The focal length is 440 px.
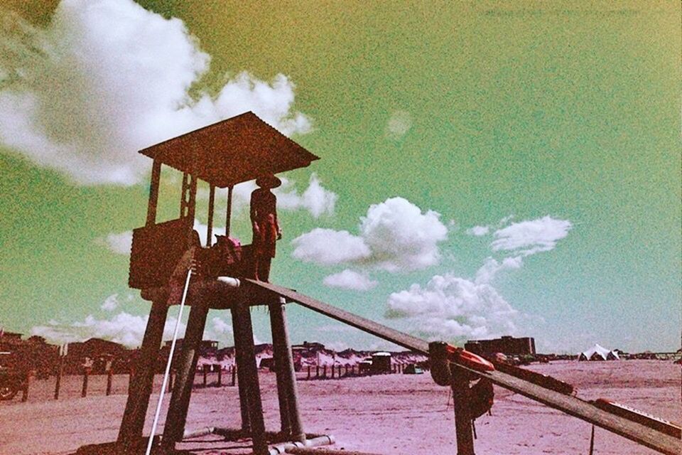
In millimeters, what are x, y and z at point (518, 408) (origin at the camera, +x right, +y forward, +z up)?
(7752, 19062, -7907)

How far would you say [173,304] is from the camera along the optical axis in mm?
9156

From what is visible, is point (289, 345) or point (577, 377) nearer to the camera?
point (289, 345)

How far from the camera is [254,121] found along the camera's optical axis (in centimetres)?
859

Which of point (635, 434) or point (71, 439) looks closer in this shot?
point (635, 434)

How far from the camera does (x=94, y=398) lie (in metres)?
26.4

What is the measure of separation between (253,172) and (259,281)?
3753mm

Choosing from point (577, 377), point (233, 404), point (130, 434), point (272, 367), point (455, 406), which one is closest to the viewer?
point (455, 406)

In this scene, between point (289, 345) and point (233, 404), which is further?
point (233, 404)

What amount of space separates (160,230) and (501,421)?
13266 mm

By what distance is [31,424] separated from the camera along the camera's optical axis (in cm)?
1650

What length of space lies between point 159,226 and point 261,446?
4846 mm

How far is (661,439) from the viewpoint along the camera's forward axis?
3.52 metres

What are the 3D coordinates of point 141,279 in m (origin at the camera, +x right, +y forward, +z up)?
(-4.23, 9.23, -1.11)

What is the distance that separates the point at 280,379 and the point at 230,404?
16.6 m

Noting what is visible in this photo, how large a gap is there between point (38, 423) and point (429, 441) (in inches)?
599

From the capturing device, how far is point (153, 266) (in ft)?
29.8

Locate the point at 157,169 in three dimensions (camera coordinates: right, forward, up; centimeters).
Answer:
(-422, 1001, 133)

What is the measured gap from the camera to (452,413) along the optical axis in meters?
18.0

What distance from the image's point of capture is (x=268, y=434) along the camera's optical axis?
33.9 ft

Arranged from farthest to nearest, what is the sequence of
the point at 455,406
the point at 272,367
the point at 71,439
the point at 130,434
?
the point at 272,367
the point at 71,439
the point at 130,434
the point at 455,406

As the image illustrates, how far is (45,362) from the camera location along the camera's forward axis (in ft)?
131

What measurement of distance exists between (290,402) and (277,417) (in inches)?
409
